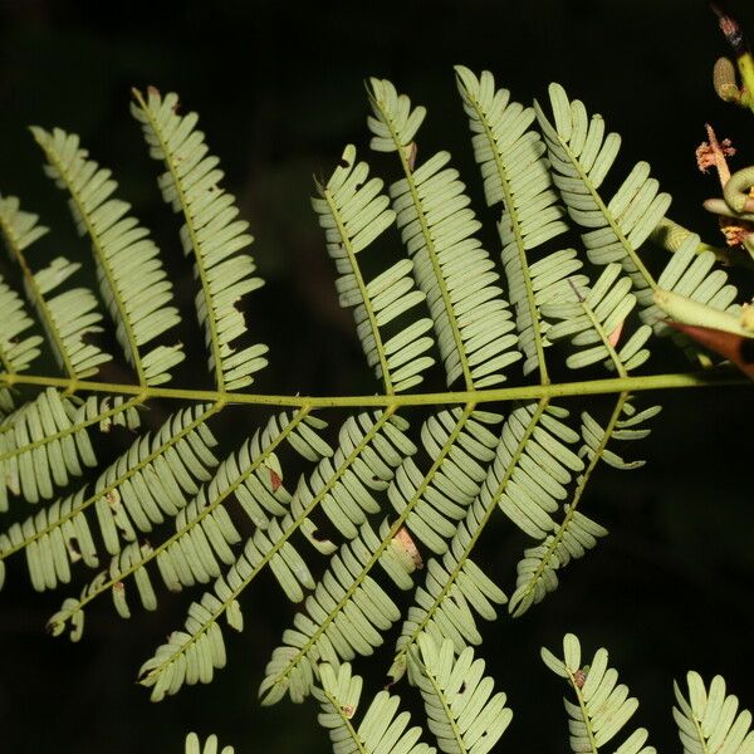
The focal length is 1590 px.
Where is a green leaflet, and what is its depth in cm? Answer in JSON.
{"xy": [444, 250], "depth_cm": 24.8}
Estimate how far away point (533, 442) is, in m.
0.24
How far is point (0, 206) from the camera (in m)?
0.27
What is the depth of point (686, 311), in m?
0.21
